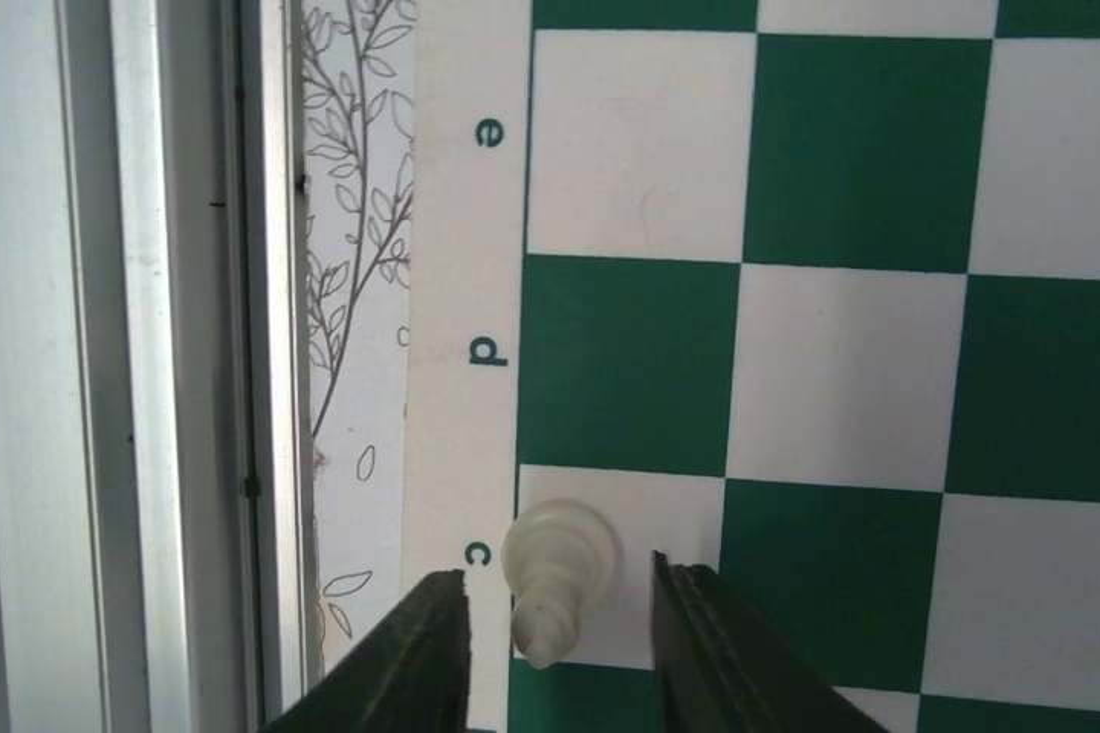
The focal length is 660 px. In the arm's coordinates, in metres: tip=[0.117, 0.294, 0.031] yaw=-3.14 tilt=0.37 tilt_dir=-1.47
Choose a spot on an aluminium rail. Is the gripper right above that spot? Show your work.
Aluminium rail: at (93, 368)
Spot straight below the gripper: (578, 565)
Gap right in the image ≈ -0.092 m
Gap up in the image ≈ 0.033 m
Image right, in the arm's axes = (cos(yaw), sin(yaw)) = (cos(-3.14), sin(-3.14)) = (-1.000, -0.002)
Image up, in the arm's axes = (-sin(yaw), cos(yaw)) = (0.002, -1.000)
Move = gap right · image right + gap up · image up = -0.092 · (-1.000, -0.002) + 0.033 · (0.002, -1.000) = (0.092, -0.033) m
Goal = tip + move = (0.117, 0.294) + (0.092, -0.033) = (0.209, 0.261) m
Distance to move = √(0.092² + (-0.033)²) = 0.098 m
Lined up (within 0.02 m)? 0.098 ≥ 0.02, so no
